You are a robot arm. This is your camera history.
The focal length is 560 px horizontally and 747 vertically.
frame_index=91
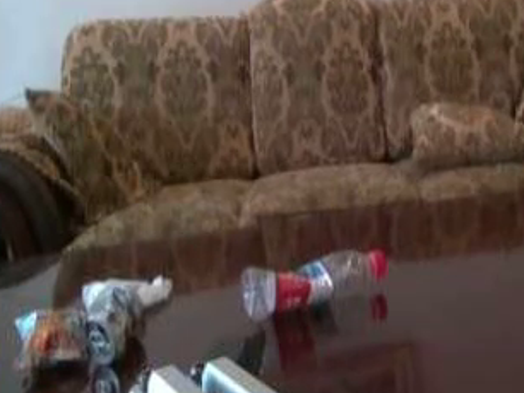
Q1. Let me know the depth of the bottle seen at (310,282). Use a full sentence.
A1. Looking through the camera, the bottle seen at (310,282) is about 0.82 m away.

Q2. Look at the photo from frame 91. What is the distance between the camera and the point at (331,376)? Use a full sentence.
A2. The picture puts the point at (331,376) at a depth of 0.66 m.

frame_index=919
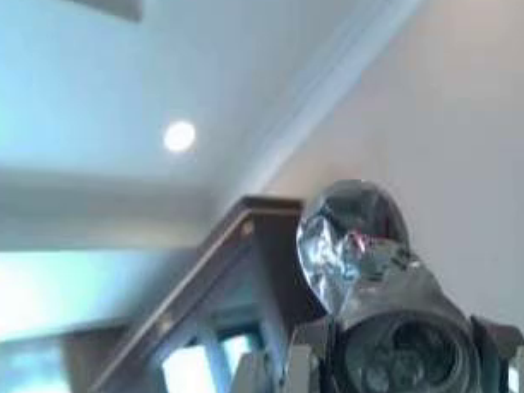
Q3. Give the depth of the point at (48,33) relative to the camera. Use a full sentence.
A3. The estimated depth of the point at (48,33) from the camera is 2.19 m.

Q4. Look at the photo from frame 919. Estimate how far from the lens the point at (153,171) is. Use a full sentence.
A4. The range from the camera to the point at (153,171) is 3.11 m.

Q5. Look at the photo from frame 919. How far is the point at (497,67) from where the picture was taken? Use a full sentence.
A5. The camera is separated from the point at (497,67) by 2.17 m.

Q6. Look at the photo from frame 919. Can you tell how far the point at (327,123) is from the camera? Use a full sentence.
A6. As far as I can tell, the point at (327,123) is 2.85 m from the camera.

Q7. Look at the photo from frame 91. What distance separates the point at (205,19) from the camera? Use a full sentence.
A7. The point at (205,19) lies at roughly 2.30 m from the camera.

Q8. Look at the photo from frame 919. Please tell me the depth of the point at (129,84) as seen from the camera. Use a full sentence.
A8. The z-distance from the camera to the point at (129,84) is 2.54 m.

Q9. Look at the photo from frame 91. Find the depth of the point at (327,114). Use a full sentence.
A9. The distance from the camera to the point at (327,114) is 2.20 m.

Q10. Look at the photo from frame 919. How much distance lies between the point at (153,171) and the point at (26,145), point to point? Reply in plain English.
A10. Straight-line distance, the point at (153,171) to the point at (26,145): 0.66 m.

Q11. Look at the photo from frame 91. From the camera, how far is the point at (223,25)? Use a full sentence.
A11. The z-distance from the camera to the point at (223,25) is 2.29 m.

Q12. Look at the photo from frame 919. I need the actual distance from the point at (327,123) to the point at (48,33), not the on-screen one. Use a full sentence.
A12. The distance separating the point at (327,123) and the point at (48,33) is roughly 1.30 m.

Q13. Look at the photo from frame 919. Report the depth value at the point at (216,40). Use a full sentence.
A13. The distance from the camera to the point at (216,40) is 2.50 m.

